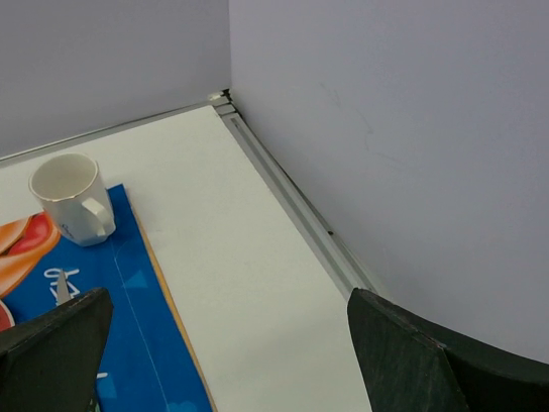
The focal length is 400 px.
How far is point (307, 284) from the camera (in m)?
0.502
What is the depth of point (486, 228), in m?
0.339
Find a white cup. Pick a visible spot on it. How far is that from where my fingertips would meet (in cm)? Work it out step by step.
Where the fingertips would meet: at (226, 296), depth: about 14.9 cm
White cup: at (67, 184), depth: about 51.8 cm
Forward = object depth - fingertip depth = 51.8 - 14.9 = 36.9 cm
Right of the fingertips: about -20.8 cm
Down from the fingertips: about -9.5 cm
Straight-line distance = sqrt(forward^2 + right^2 + down^2) = sqrt(36.9^2 + (-20.8)^2 + (-9.5)^2) = 43.4 cm
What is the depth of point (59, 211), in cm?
47.2
